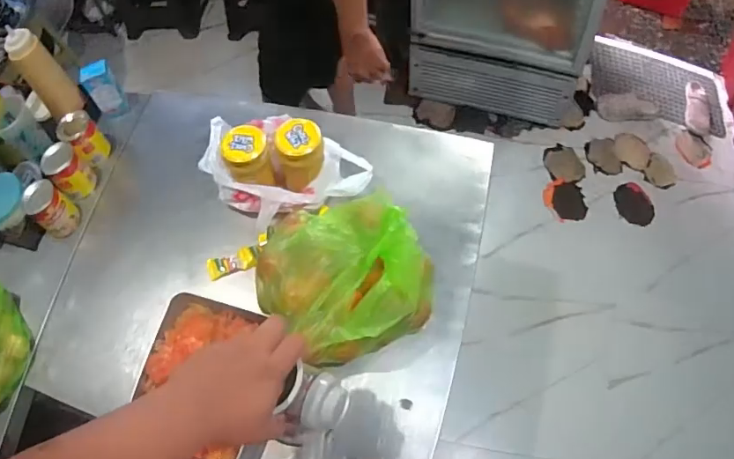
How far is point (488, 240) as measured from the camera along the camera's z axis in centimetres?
173.3

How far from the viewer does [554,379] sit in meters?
1.480

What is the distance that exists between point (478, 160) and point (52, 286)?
0.796m

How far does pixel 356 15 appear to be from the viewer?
969mm

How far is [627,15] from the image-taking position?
7.516ft

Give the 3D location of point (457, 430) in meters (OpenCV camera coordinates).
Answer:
(0.271, 0.559, 1.449)

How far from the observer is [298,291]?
2.442 ft

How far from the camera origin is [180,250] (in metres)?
0.933

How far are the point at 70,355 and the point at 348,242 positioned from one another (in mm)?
515

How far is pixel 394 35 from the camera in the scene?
172.1cm

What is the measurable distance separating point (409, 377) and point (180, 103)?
0.701 meters

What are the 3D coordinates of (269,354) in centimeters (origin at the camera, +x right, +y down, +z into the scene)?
(-9.7, 12.6, 53.2)

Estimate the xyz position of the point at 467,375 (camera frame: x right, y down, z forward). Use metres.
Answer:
(0.303, 0.418, 1.527)

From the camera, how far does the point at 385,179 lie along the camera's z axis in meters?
0.876

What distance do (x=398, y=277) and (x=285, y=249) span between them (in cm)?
16.7

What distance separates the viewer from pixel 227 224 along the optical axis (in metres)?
1.004
